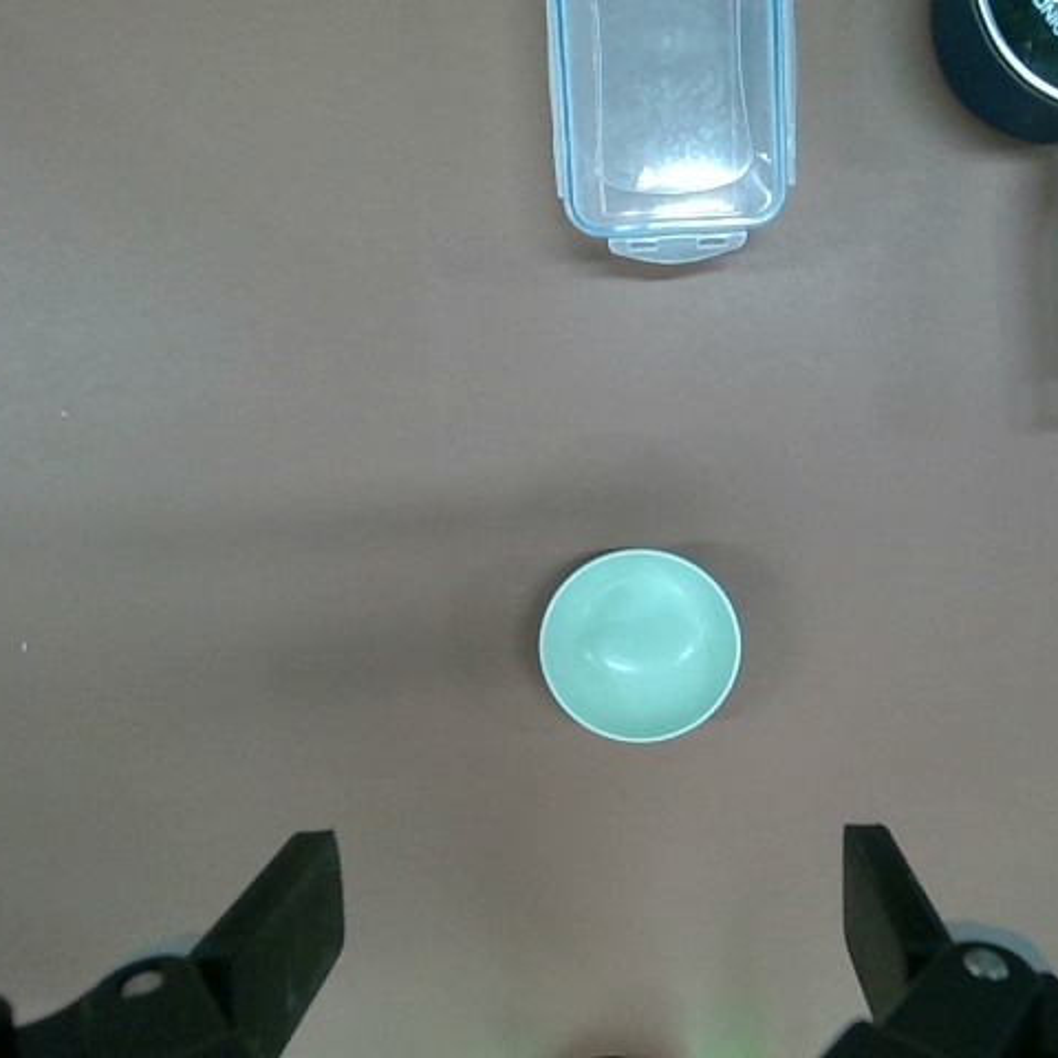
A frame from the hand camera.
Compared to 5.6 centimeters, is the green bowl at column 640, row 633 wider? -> Yes.
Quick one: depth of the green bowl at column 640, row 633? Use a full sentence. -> The green bowl at column 640, row 633 is at a depth of 61.6 centimeters.
